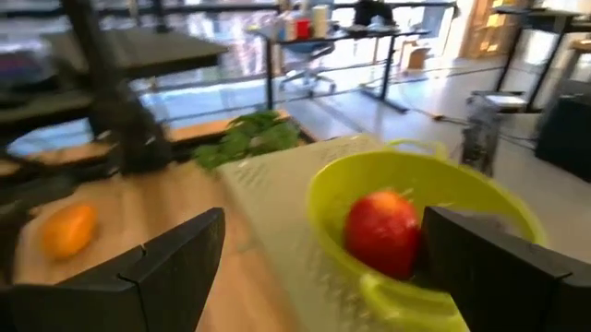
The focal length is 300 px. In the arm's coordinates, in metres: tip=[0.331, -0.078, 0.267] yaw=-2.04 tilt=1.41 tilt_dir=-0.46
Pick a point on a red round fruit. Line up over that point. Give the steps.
Red round fruit: pixel (382, 229)
Where the gripper would land: below the picture
Error right in the picture ≈ 0.043 m
Error up in the picture ≈ 0.069 m
Picture right, in the arm's axes = (cos(yaw), sin(yaw)) = (cos(-2.04), sin(-2.04)) = (-0.452, -0.892)
Picture up, in the arm's axes = (-sin(yaw), cos(yaw)) = (0.892, -0.452)
Move = error right × picture right + error up × picture up = 0.043 × (-0.452, -0.892) + 0.069 × (0.892, -0.452) = (0.042, -0.070) m
New position = tip + move = (0.331, -0.078) + (0.042, -0.070) = (0.373, -0.148) m
Length of the move = √(0.042² + (-0.070)²) = 0.082 m
Lined up already (within 0.02 m)? 0.082 ≥ 0.02, so no
